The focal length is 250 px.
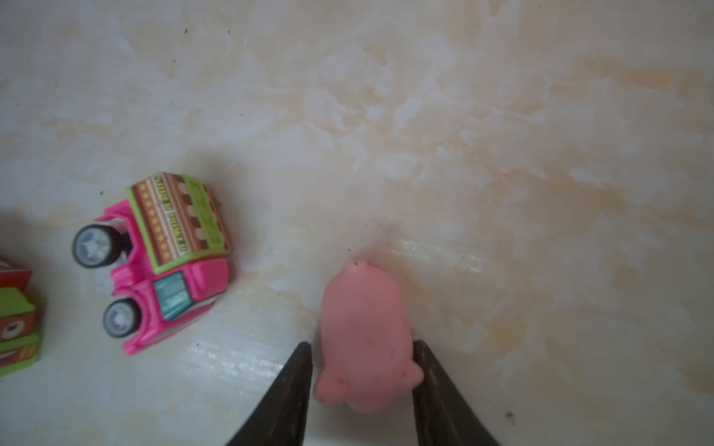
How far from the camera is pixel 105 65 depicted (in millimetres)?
113

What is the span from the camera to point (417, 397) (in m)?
0.084

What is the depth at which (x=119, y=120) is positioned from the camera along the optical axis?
0.364ft

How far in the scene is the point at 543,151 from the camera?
104 mm

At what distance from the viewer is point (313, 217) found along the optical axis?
105 millimetres

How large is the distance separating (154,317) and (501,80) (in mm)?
151

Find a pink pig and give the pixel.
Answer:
(363, 320)

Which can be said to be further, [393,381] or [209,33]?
[209,33]

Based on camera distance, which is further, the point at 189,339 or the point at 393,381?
the point at 189,339

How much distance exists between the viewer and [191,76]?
11.1cm

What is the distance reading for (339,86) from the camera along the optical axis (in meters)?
0.108

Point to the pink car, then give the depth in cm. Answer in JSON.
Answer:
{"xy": [170, 262], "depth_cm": 8.0}

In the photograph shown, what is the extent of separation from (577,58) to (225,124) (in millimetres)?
153

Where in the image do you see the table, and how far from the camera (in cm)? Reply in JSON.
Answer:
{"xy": [502, 155], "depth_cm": 10.4}

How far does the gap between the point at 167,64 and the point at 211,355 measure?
0.120 m

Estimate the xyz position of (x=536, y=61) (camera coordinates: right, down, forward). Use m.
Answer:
(0.074, -0.059, 0.106)

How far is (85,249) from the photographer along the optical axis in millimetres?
79

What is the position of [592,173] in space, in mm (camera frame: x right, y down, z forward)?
(95, -15, 102)

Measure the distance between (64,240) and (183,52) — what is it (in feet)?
0.304
